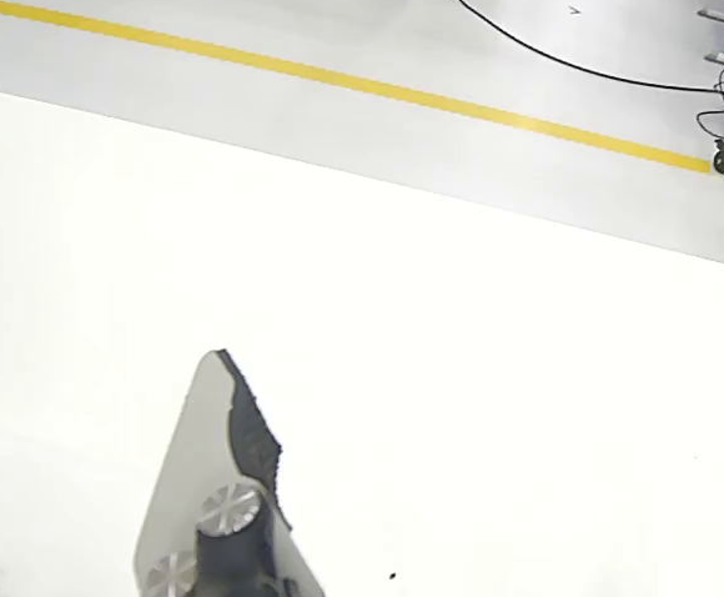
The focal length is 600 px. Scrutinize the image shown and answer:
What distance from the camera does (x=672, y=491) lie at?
278mm

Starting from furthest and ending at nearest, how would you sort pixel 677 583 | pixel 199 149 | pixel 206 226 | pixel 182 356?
pixel 199 149 > pixel 206 226 > pixel 182 356 > pixel 677 583

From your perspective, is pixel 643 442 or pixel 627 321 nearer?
pixel 643 442

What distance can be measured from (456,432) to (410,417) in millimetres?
25

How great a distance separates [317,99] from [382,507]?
1.890 metres

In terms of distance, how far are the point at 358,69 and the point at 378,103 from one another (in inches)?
9.73

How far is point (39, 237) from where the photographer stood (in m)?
0.407

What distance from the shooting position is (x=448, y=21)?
8.413ft

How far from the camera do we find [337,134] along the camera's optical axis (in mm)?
1868

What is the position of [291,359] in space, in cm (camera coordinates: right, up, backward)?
(-3.6, -3.2, -33.9)

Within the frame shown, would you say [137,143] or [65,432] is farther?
[137,143]

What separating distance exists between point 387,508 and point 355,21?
2506mm

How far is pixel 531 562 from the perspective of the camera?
0.845ft

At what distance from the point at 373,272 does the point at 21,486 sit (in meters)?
0.209

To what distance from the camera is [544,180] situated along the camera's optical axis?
5.663 ft

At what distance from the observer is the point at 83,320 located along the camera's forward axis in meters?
0.361

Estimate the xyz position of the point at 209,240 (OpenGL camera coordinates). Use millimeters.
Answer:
(-93, 37, -409)

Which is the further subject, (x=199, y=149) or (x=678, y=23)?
(x=678, y=23)

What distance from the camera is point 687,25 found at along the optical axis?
283.4 cm

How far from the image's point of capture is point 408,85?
211.2cm

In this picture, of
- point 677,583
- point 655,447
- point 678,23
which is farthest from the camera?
point 678,23

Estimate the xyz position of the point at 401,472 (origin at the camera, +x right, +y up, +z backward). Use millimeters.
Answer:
(20, -84, -291)

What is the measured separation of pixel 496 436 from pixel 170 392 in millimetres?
166
